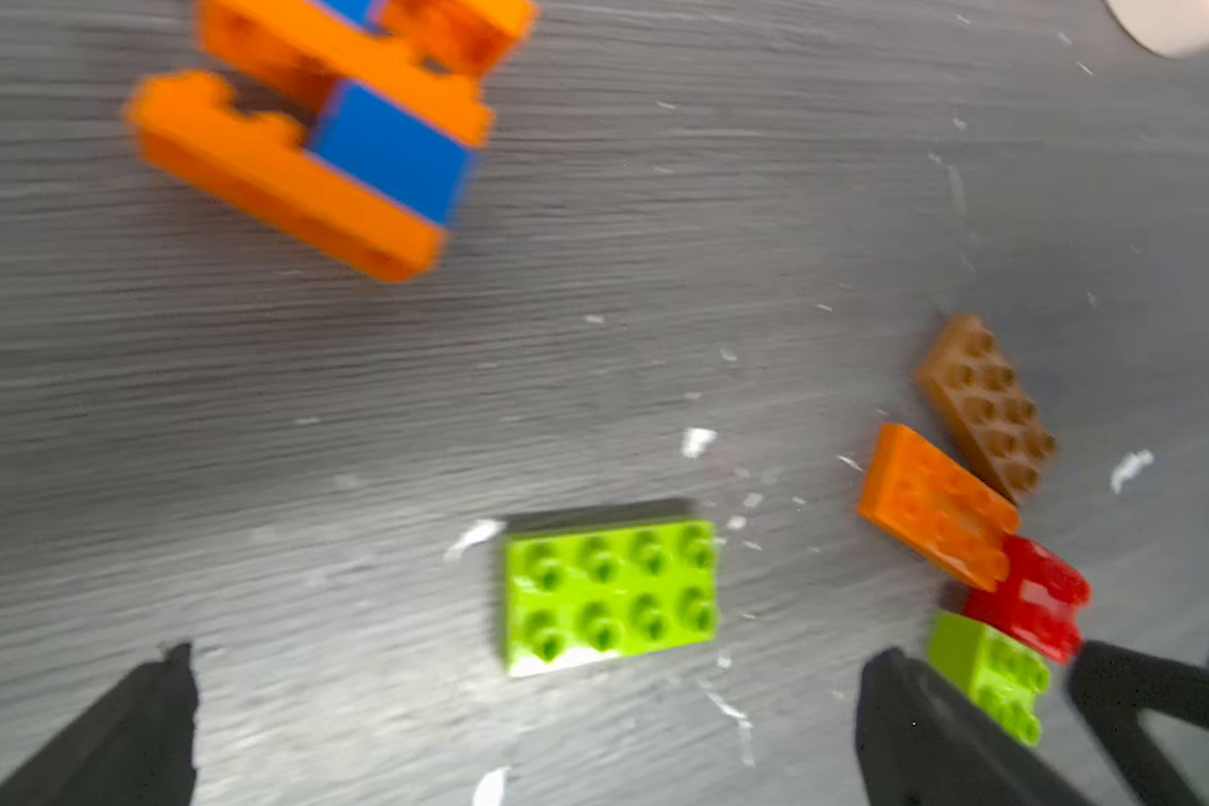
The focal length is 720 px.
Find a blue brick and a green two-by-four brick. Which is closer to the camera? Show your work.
Blue brick: pixel (371, 141), depth ≈ 15.3 cm
Green two-by-four brick: pixel (986, 663), depth ≈ 24.0 cm
Compare the depths: 15.3 < 24.0
Closer: blue brick
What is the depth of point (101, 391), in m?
0.156
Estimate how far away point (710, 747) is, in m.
0.214
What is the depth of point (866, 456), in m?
0.250
